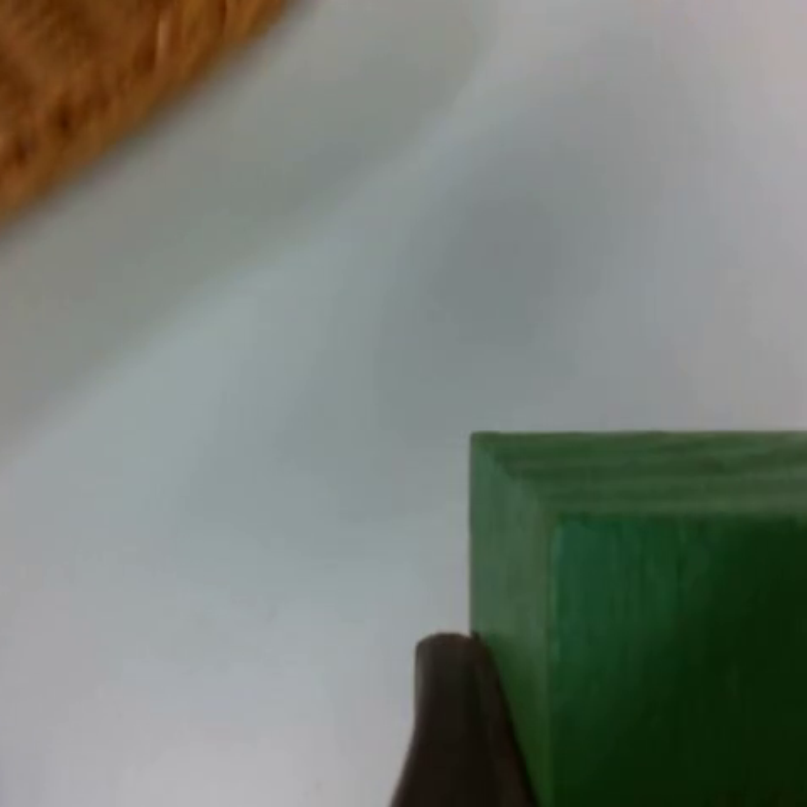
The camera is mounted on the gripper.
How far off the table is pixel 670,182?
Its height is 0.0 cm.
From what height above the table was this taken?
It's 28.4 cm up.
